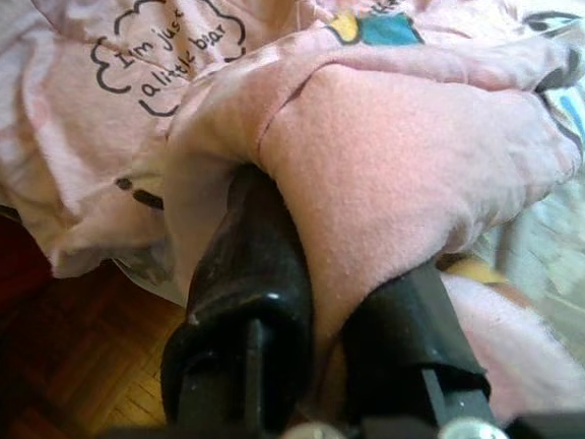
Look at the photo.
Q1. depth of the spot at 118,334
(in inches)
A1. 33.4in

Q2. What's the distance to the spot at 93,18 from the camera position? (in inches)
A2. 14.7in

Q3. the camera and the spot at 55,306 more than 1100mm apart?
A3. nope

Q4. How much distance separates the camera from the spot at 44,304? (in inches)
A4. 33.8in

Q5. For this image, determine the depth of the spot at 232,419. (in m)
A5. 0.069m

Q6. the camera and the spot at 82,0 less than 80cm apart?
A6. yep

